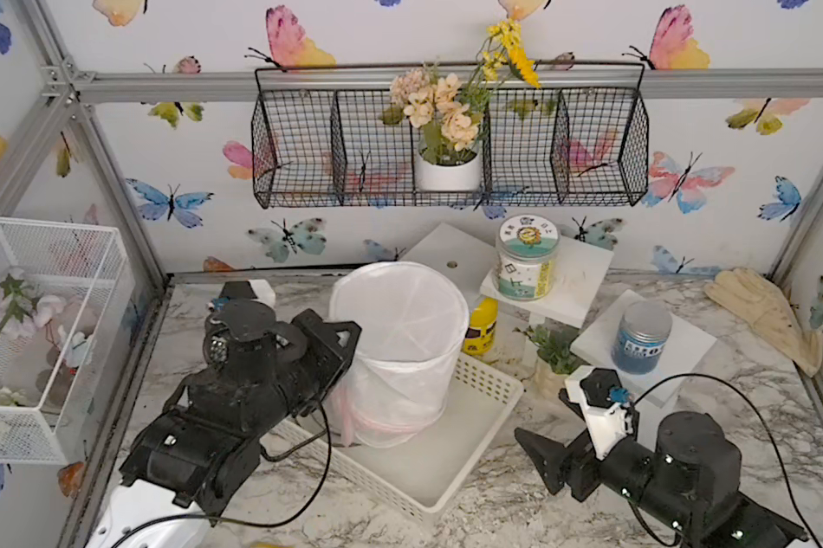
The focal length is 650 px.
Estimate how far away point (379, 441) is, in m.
0.984
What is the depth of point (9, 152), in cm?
83.4
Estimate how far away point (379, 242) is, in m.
1.254
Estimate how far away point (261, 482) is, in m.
0.927
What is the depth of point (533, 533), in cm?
92.1
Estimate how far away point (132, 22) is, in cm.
90.6
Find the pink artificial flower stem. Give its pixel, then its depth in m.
(19, 307), 0.762 m
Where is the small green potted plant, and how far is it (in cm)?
(554, 344), 100.7 cm
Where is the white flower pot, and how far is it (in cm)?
(466, 176), 92.9 cm
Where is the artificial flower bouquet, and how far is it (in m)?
(447, 113), 0.824 m
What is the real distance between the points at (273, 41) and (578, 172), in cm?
54.0
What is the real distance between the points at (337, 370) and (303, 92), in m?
0.510
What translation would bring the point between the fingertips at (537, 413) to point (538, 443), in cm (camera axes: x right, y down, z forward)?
-0.9, 2.5, -6.6
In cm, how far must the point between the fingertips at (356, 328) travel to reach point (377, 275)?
8.6
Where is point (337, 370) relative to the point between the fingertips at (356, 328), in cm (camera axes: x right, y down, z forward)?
-0.7, 4.3, -9.4
